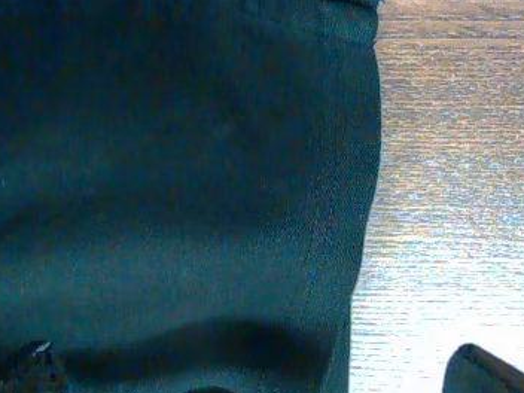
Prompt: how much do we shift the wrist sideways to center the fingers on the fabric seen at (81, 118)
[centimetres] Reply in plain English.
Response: To line the gripper up with the fabric seen at (81, 118), it needs to move 5.9 centimetres left.

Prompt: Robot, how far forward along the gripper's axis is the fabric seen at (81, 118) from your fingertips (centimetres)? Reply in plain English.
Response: Measured along the approach axis, the fingertips are short of the fabric seen at (81, 118) by 8.8 centimetres.

